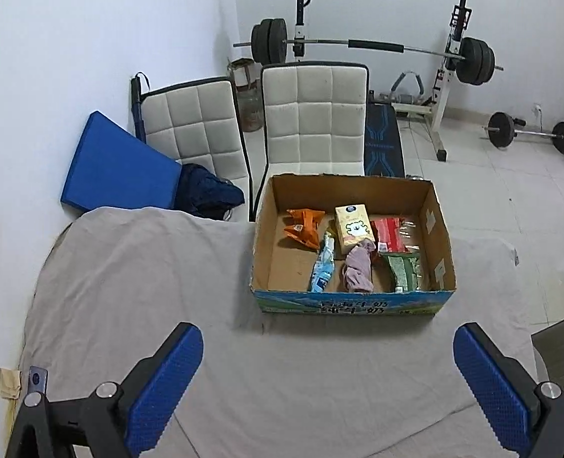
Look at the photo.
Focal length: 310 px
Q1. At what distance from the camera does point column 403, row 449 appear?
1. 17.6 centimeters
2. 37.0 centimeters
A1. 2

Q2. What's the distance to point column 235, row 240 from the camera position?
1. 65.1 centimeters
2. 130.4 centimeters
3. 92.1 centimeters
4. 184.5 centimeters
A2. 1

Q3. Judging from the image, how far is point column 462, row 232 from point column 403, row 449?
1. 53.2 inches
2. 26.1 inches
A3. 1

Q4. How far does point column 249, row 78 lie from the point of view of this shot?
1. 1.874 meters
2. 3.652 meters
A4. 1

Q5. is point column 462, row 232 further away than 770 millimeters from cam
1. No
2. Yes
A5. 2

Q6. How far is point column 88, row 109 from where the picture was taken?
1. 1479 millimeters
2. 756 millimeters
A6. 2

